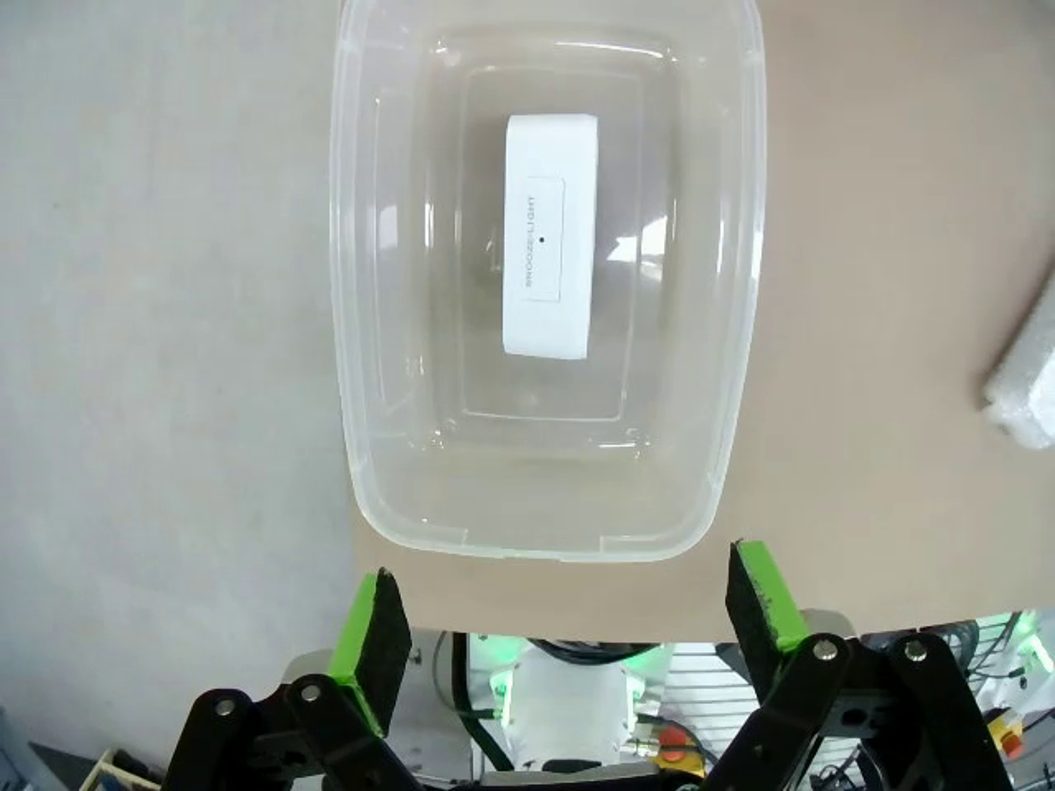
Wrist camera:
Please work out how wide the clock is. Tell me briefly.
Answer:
Something like 4.8 centimetres.
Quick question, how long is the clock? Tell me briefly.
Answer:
Approximately 13.4 centimetres.
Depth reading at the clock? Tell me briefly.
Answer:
Estimated at 30.7 centimetres.
